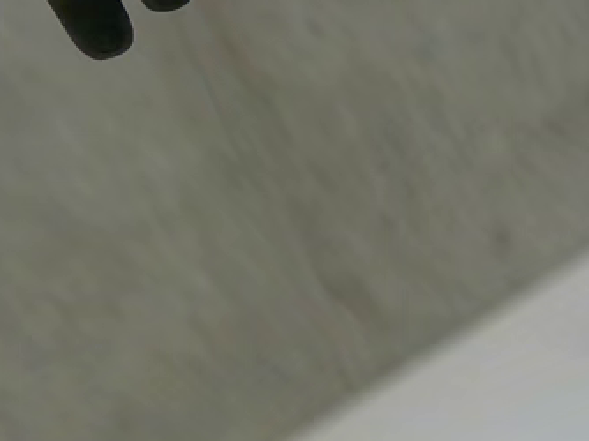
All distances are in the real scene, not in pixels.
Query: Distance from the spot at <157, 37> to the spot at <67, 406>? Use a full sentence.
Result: The spot at <67, 406> and the spot at <157, 37> sit about 13.0 inches from each other.
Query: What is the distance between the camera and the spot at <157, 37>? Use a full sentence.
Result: The picture puts the spot at <157, 37> at a depth of 24.7 inches.
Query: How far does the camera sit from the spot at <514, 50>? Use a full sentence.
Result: The estimated depth of the spot at <514, 50> from the camera is 28.7 inches.
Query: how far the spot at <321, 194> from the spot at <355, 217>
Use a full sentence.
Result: The spot at <355, 217> lies at a distance from the spot at <321, 194> of about 1.6 inches.
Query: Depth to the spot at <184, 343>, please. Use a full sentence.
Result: Measured from the camera, the spot at <184, 343> is 25.5 inches away.
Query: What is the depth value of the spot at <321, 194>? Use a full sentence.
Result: Along the camera's viewing axis, the spot at <321, 194> is 26.7 inches out.
